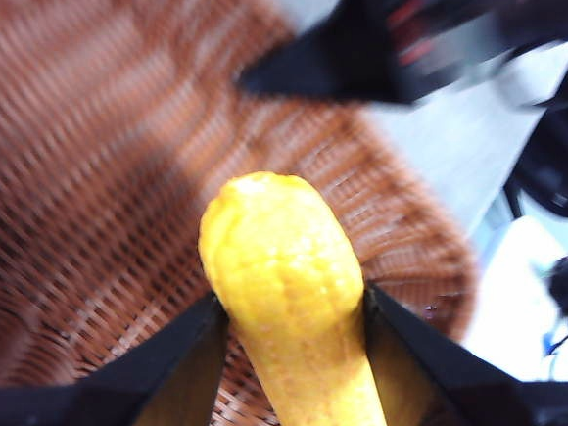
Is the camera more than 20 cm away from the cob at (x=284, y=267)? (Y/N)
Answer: N
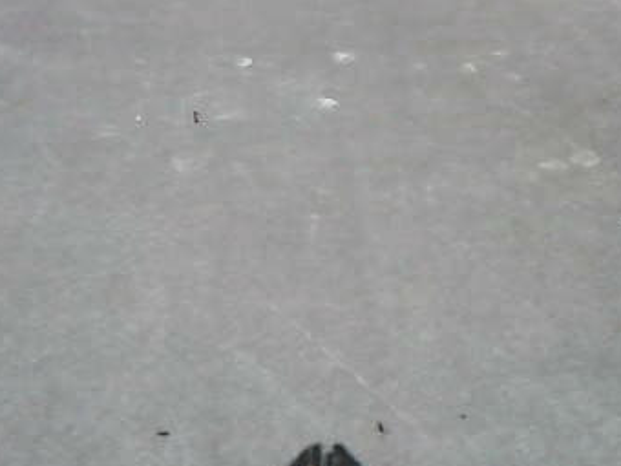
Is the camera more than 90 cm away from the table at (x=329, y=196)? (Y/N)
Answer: N
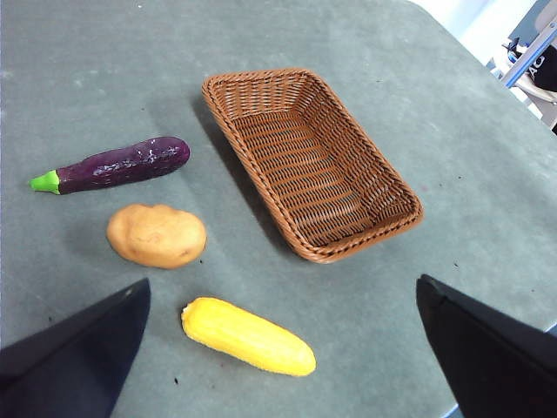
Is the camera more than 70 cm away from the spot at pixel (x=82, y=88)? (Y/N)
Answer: N
